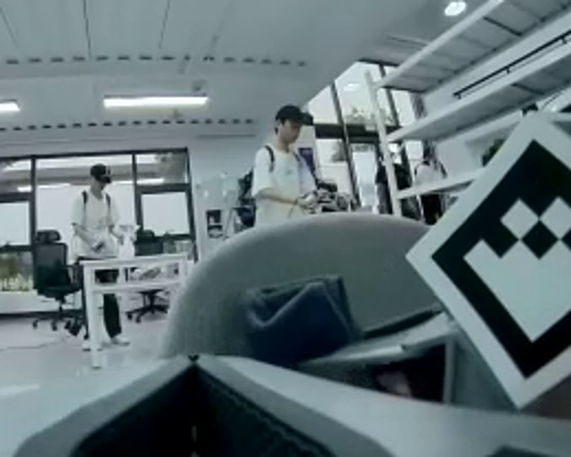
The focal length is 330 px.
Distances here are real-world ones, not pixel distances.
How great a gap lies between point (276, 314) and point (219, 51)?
147.75 inches

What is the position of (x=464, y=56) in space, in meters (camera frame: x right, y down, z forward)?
(1.342, -1.170, 2.202)

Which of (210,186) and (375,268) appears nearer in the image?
(375,268)

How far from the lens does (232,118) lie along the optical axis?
5310mm

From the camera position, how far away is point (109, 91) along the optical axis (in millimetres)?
3528

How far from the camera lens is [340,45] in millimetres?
3673

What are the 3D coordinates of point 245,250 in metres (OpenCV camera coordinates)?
(-0.031, 0.018, 0.263)

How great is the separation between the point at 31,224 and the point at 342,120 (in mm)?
6078

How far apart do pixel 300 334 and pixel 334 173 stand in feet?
21.591

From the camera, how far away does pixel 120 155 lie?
4.621 m

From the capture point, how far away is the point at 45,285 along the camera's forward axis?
3.409m

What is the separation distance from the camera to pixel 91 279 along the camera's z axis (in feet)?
6.917

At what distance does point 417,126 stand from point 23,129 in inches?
200.18

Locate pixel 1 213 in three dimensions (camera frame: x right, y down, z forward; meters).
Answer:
(-4.150, -0.138, 3.730)

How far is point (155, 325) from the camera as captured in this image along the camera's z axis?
3.460 metres

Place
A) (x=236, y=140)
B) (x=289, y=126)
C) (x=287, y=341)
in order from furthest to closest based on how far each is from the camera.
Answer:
(x=236, y=140), (x=289, y=126), (x=287, y=341)

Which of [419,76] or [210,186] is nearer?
[419,76]

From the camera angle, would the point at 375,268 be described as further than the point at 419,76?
No

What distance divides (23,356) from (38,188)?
111.52 inches

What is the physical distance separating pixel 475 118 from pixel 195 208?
161.30 inches

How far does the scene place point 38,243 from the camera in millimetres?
3451

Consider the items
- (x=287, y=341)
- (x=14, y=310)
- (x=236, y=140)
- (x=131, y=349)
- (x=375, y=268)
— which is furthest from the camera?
(x=236, y=140)

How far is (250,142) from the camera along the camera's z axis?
569.4 centimetres
